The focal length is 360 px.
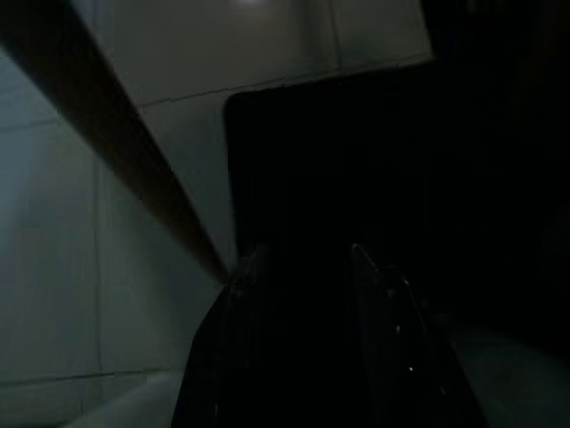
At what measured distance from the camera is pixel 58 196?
825mm

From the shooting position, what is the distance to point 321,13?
858mm

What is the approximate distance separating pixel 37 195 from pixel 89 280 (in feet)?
0.815

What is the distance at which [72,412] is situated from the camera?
2.356 feet

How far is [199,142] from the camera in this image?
32.02 inches

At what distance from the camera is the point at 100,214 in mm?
800

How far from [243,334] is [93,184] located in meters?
0.864

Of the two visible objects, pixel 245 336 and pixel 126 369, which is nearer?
pixel 245 336

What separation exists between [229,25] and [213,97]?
0.200 m

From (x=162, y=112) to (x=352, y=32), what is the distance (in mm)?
483

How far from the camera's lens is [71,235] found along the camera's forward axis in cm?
79.9

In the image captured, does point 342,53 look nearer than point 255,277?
No

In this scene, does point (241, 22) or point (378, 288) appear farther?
point (241, 22)

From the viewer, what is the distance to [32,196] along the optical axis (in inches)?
32.72

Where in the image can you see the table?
(134,170)

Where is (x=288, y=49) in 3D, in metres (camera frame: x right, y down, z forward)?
(0.003, -0.395, 0.851)

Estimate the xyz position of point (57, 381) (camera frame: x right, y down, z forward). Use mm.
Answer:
(-459, 330, 716)

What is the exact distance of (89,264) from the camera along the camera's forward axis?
2.554 feet
